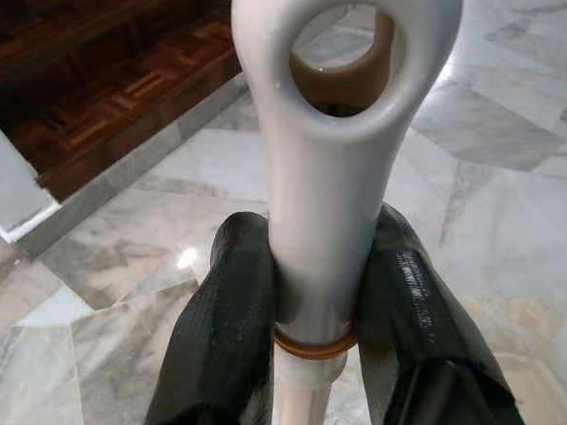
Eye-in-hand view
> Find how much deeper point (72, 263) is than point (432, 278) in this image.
94.9 centimetres
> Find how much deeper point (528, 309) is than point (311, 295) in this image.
76.2 centimetres
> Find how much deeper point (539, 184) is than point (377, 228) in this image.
95.5 centimetres
